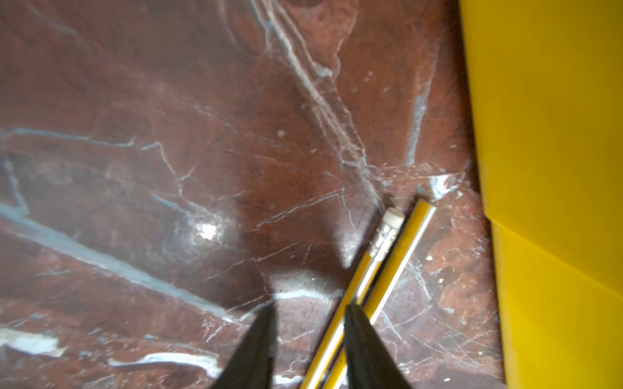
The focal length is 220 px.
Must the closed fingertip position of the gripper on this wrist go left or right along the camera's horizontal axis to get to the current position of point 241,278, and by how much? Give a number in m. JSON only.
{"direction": "left", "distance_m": 0.029}

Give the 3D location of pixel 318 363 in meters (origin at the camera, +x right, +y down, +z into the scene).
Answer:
(0.004, 0.080, 0.110)

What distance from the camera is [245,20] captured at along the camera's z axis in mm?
62

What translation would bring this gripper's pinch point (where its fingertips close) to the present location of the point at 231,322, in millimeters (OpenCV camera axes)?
(-36, 4, 4)

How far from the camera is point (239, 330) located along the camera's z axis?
0.101 metres

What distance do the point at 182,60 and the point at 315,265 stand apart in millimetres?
82

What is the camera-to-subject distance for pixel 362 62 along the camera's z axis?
0.069 meters

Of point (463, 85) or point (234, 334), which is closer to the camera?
point (463, 85)

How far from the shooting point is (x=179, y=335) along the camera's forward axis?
0.098m

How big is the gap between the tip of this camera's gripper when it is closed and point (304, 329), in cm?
1.6

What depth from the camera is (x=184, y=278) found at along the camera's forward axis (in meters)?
0.088

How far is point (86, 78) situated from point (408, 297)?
14.3cm

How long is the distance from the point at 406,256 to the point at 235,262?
71mm

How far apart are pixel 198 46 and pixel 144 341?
11.5 centimetres

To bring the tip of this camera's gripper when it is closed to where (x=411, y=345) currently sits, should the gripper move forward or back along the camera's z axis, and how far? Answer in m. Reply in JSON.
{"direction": "forward", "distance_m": 0.023}

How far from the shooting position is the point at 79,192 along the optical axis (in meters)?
0.073

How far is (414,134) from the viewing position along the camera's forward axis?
0.257 feet

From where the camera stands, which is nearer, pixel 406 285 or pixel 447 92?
pixel 447 92

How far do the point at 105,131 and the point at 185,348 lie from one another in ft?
0.302

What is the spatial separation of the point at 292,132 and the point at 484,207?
80 millimetres

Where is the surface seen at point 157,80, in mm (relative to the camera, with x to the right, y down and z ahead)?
(-45, -31, 64)

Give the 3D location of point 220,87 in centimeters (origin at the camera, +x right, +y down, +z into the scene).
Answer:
(-2.7, -3.1, 6.7)

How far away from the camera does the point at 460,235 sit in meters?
0.097

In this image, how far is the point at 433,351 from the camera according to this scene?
123mm

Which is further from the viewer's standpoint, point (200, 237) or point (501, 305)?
point (501, 305)
